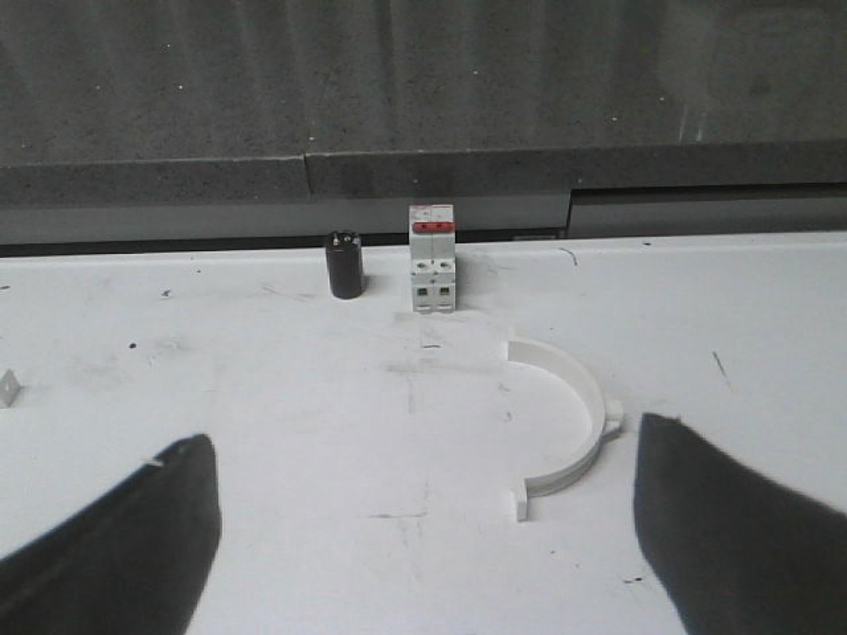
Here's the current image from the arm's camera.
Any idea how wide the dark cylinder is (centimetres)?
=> 2.7 cm
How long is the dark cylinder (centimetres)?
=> 5.7 cm
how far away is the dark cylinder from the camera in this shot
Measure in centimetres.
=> 51.2 cm
